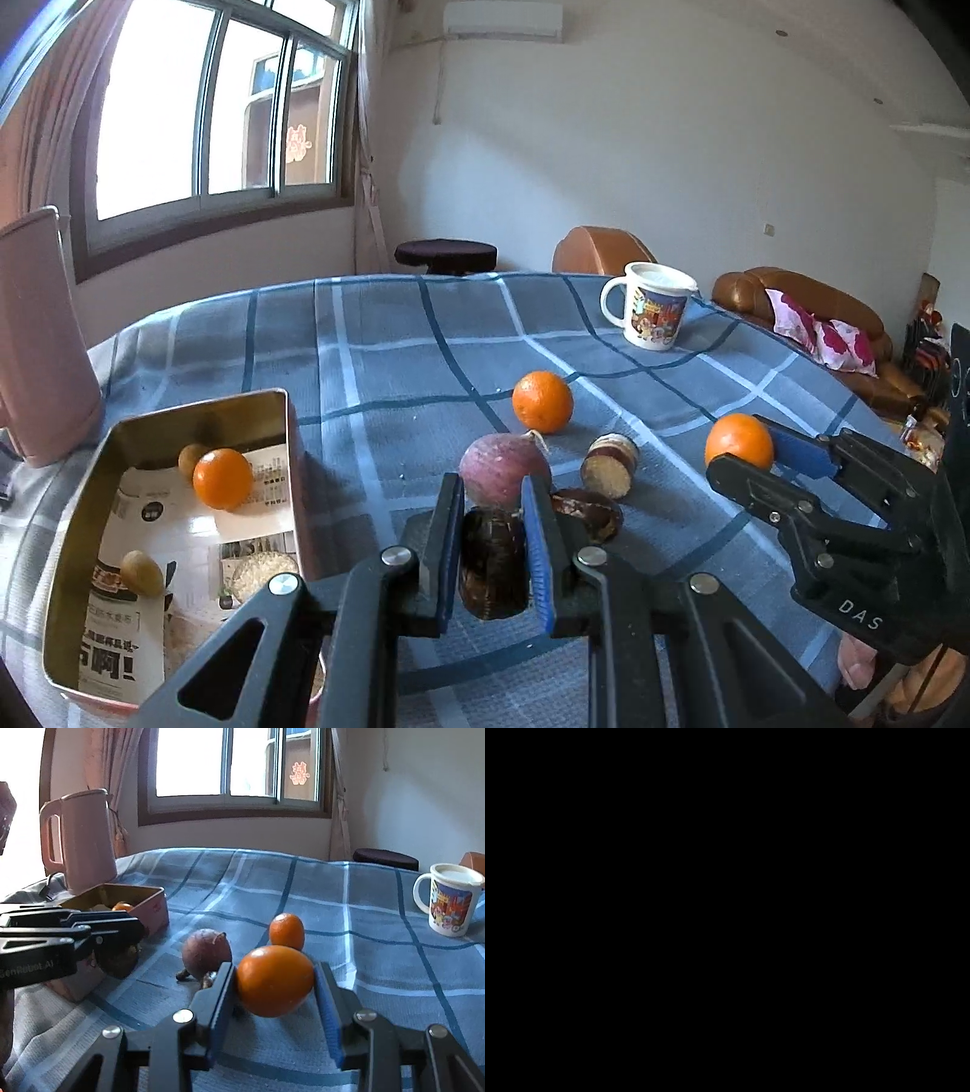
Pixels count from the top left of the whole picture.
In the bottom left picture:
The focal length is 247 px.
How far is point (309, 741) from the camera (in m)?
2.04
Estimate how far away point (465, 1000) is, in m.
0.18
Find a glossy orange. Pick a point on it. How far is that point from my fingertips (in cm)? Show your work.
Where the fingertips would meet: pixel (275, 974), depth: about 12.9 cm
Glossy orange: pixel (275, 980), depth: about 10.2 cm
Ahead = object depth - fingertip depth = 10.2 - 12.9 = -2.7 cm
Right of the fingertips: about 0.0 cm
Down from the fingertips: about -0.5 cm
Distance = sqrt(ahead^2 + right^2 + down^2) = sqrt((-2.7)^2 + 0.0^2 + (-0.5)^2) = 2.7 cm
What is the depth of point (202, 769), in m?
1.38
